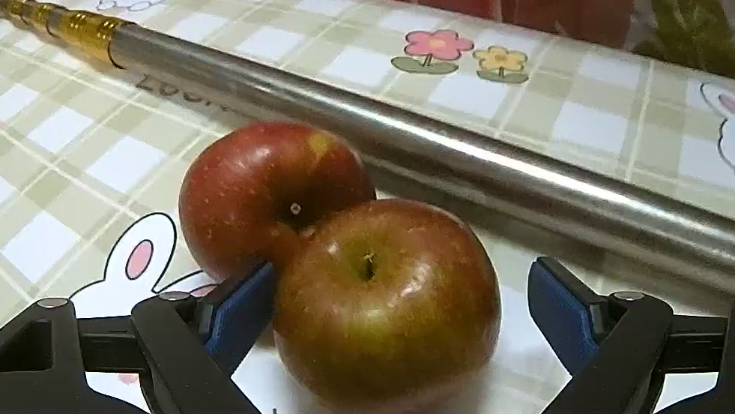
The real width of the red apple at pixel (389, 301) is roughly 6.0 cm.
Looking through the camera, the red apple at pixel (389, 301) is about 13.3 cm away.
